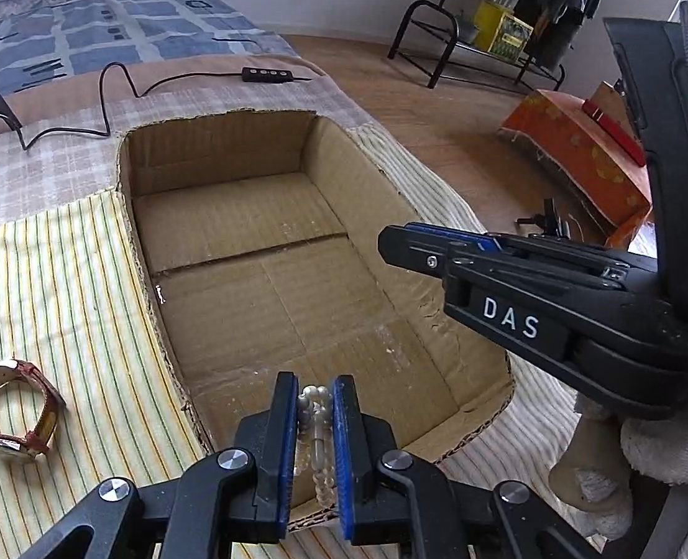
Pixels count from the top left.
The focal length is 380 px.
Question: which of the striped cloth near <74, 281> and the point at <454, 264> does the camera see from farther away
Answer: the striped cloth near <74, 281>

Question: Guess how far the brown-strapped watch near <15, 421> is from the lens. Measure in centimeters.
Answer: 14.2 cm

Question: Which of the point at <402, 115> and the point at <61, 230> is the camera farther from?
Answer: the point at <402, 115>

